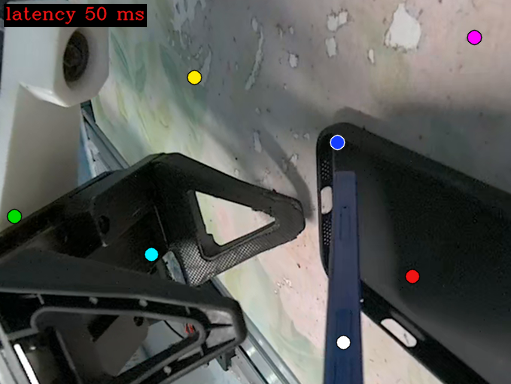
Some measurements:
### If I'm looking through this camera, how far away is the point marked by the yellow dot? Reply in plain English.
Measured from the camera, the point marked by the yellow dot is 342 millimetres away.

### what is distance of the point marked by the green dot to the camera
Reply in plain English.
Along the camera's viewing axis, the point marked by the green dot is 221 millimetres out.

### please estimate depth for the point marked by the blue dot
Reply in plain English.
The depth of the point marked by the blue dot is 204 millimetres.

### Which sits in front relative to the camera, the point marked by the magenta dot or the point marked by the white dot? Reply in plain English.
Between the point marked by the magenta dot and the point marked by the white dot, the one closer to the camera is the point marked by the white dot.

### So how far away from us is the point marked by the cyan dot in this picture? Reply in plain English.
In this image, the depth of the point marked by the cyan dot is roughly 259 millimetres.

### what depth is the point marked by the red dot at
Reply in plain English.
The estimated depth of the point marked by the red dot from the camera is 185 millimetres.

